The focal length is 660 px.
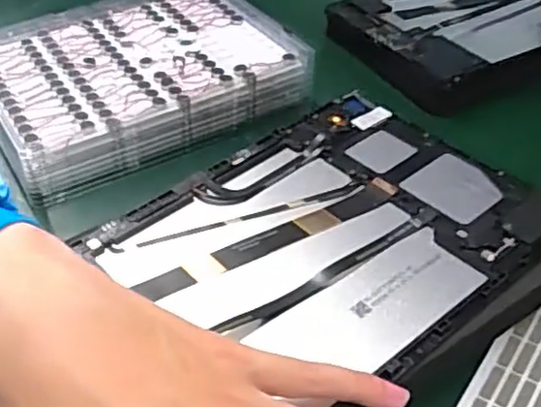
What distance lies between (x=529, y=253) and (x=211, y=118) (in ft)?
0.709

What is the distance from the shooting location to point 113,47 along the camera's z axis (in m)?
0.487

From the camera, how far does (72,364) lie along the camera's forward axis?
192 mm

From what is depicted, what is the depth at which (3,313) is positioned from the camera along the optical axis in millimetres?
193

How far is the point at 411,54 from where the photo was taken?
1.672 ft

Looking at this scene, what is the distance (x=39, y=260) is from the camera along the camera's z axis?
209 mm

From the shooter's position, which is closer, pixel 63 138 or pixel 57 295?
pixel 57 295

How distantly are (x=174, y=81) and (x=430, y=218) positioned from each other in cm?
20.7

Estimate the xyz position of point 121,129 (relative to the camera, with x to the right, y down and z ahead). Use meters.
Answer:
(-0.096, -0.047, 0.415)

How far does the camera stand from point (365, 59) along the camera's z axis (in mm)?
540

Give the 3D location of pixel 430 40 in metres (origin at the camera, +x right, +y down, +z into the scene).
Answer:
(0.118, -0.123, 0.531)

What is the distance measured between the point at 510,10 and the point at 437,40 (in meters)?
0.082

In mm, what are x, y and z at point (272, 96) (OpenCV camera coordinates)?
(-1, -73, 465)

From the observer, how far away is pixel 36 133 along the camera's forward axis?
0.406 metres

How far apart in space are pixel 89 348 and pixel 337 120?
23.8 centimetres

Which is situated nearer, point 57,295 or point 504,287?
point 57,295

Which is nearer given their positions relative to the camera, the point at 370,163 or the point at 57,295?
the point at 57,295

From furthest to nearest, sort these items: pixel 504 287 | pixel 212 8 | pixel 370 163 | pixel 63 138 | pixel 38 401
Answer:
1. pixel 212 8
2. pixel 63 138
3. pixel 370 163
4. pixel 504 287
5. pixel 38 401

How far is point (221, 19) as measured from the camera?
52.4cm

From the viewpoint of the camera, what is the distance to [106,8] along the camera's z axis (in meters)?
0.535

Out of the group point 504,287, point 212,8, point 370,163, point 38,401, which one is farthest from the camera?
point 212,8

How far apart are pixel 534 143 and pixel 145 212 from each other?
307mm

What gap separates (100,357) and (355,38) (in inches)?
16.35
